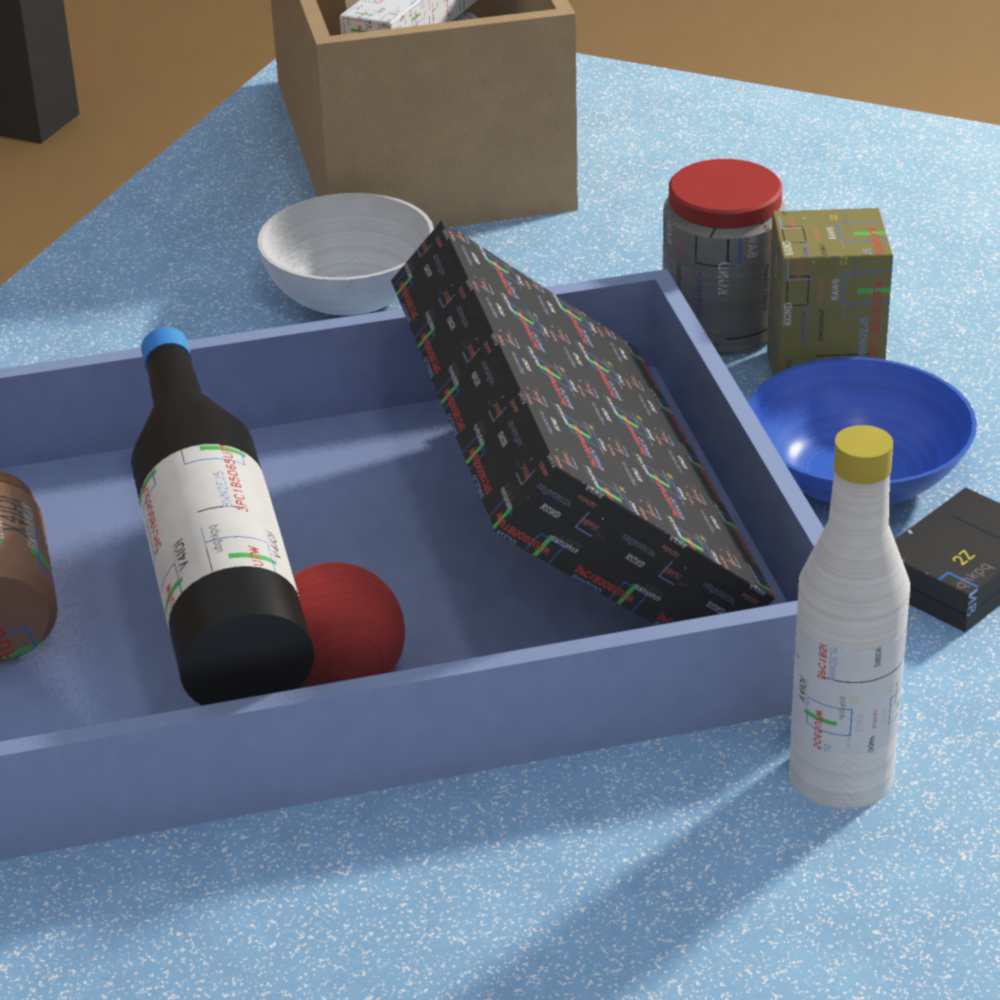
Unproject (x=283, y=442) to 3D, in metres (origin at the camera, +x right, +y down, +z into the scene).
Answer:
(-0.150, -0.040, 1.699)

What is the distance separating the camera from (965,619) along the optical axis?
1504 millimetres

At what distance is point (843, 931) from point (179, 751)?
0.376 metres

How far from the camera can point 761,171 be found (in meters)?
1.757

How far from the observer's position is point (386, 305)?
6.012 feet

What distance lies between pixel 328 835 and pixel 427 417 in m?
0.423

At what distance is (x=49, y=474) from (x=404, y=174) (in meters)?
0.409

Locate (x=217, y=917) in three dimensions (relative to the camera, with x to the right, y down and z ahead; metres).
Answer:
(-0.153, 0.227, 1.329)

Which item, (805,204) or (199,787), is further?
(805,204)

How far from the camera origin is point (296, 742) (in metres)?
1.374

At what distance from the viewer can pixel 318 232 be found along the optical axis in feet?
6.204

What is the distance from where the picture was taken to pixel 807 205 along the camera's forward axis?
1.960 metres

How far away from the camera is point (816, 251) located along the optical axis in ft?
5.470

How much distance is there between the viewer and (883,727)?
1.357m

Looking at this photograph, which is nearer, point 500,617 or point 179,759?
point 179,759

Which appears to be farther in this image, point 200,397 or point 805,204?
point 805,204

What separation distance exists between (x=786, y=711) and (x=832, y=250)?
1.216ft
